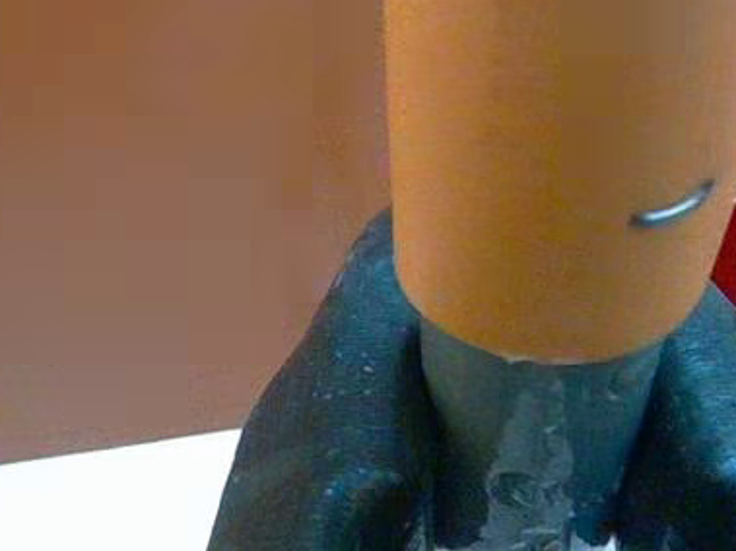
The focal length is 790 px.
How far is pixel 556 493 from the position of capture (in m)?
0.07

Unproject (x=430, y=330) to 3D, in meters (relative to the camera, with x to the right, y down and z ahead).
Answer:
(0.005, 0.004, 0.063)

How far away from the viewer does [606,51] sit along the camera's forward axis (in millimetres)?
50

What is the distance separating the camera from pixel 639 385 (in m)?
0.06

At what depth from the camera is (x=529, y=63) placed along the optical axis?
0.05 m

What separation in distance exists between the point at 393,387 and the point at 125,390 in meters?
0.93

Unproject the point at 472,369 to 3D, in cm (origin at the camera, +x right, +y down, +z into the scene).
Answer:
(0.8, 0.7, 6.2)

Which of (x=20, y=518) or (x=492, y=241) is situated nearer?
(x=492, y=241)

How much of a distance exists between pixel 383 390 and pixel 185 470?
95.0cm

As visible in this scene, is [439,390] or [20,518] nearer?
[439,390]

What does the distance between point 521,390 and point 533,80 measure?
24mm

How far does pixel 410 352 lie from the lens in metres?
0.07

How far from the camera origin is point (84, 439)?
3.248ft

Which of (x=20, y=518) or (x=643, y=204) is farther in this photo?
(x=20, y=518)

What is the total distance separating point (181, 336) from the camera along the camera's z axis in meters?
0.90

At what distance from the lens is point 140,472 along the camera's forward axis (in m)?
0.97

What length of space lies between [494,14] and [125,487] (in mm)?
987

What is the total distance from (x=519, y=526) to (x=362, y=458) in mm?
21

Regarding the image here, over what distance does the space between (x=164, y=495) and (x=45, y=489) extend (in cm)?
14.2

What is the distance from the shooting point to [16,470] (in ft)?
3.28

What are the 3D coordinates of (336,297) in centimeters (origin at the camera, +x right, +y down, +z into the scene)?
(-0.3, 0.2, 7.4)
